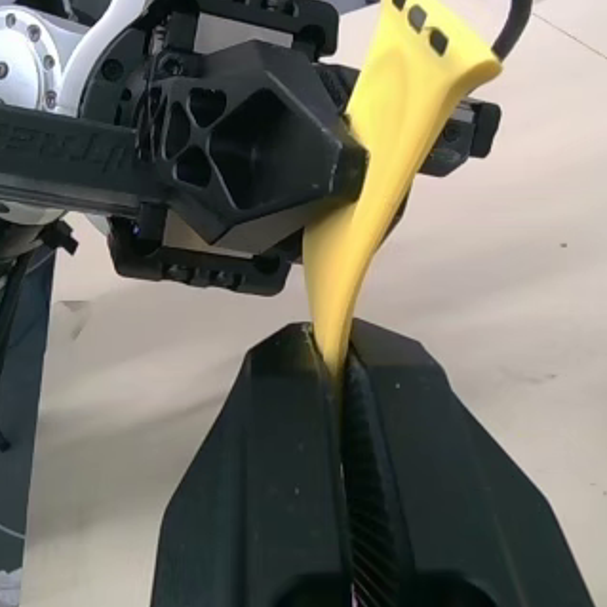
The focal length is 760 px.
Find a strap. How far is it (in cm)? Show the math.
Location: (381, 137)
Opposite edges: (334, 379), (446, 7)
Apparent size = sqrt((446 - 334)**2 + (379 - 7)**2) = 388 px
Real size ~ 4.1 cm
Distance = focal length * real size / apparent size = 760 * 4.1 / 388 = 8.0 cm
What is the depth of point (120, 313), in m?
0.426
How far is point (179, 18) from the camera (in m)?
0.158
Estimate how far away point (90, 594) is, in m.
0.289
